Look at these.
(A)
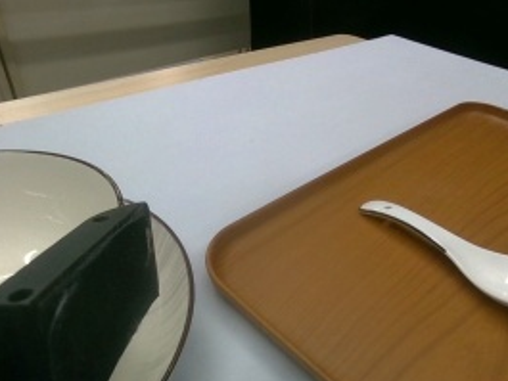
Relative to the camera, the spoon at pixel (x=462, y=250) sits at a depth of twenty-three centimetres.
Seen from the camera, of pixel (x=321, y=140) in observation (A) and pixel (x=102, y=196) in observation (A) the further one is pixel (x=321, y=140) in observation (A).
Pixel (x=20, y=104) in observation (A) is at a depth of forty-five centimetres.
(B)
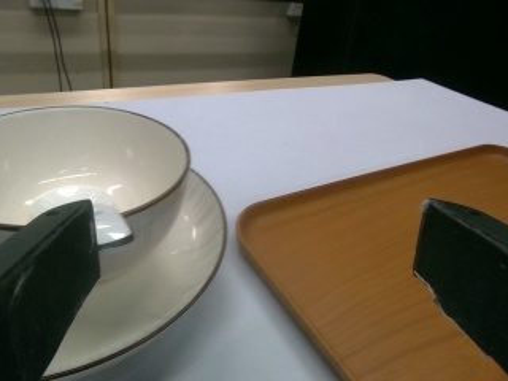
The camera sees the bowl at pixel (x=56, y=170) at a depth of nineteen centimetres.
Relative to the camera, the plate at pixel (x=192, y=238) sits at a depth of twenty-one centimetres.
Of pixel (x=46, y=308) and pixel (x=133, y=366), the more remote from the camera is pixel (x=133, y=366).
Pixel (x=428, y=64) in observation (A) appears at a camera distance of fifty-eight centimetres.
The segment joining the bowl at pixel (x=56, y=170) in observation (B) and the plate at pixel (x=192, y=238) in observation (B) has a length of nine centimetres.
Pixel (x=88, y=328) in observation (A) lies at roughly seven centimetres from the camera.
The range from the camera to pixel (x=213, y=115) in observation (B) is forty centimetres.
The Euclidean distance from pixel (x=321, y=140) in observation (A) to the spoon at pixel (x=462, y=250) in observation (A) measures seventeen centimetres.
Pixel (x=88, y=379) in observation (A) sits seven centimetres from the camera.
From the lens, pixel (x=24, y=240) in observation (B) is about six centimetres away.
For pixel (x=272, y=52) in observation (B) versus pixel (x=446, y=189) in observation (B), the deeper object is pixel (x=272, y=52) in observation (B).
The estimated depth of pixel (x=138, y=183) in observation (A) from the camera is thirty-one centimetres.
